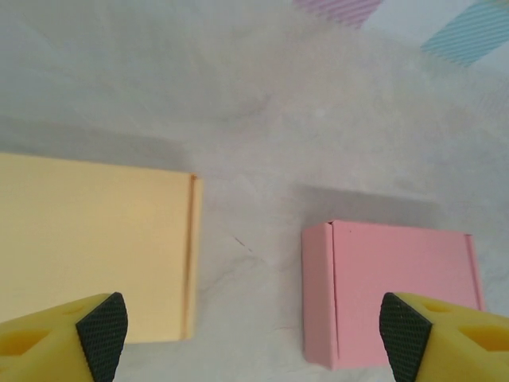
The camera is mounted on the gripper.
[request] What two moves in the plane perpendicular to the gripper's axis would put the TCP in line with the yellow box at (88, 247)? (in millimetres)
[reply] 92 mm left; 34 mm down
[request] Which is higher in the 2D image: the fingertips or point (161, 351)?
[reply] the fingertips
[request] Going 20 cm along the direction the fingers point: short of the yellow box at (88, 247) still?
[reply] no
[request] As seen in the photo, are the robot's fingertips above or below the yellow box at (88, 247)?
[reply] below
